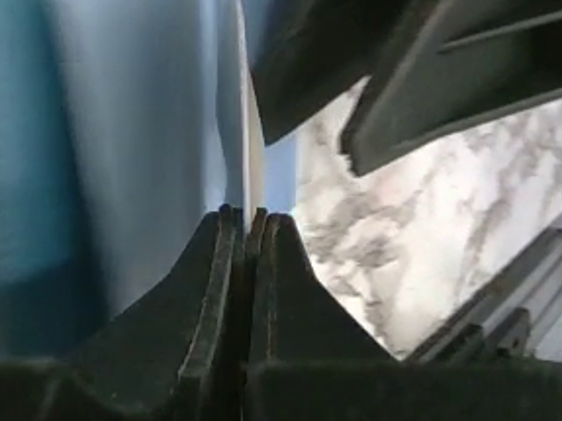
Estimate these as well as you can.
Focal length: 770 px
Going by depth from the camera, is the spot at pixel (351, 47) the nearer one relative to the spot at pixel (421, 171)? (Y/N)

Y.

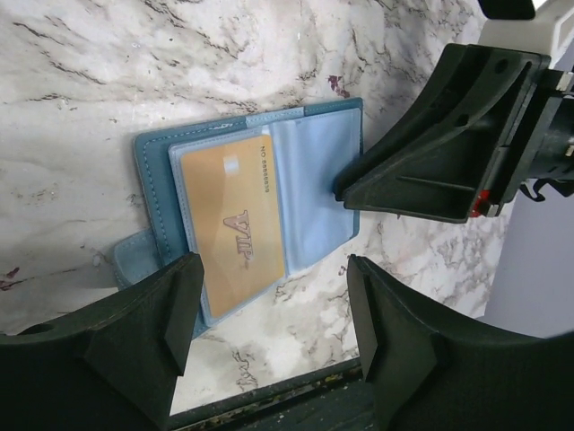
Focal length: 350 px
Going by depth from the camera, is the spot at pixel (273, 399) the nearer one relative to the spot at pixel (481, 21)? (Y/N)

Y.

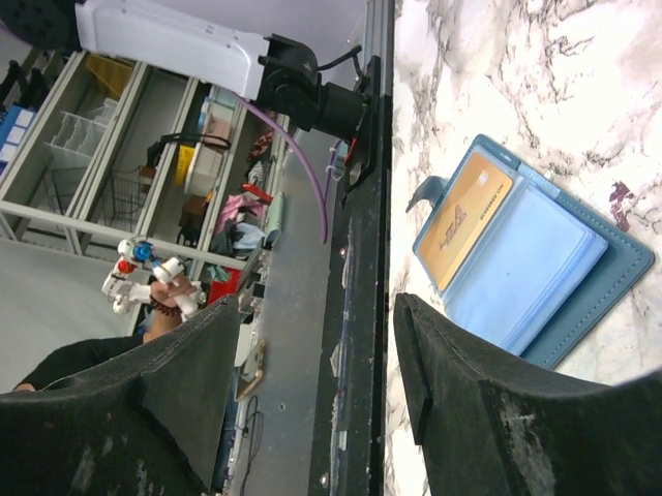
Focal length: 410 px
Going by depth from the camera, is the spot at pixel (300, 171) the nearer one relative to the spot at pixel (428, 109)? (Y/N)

N.

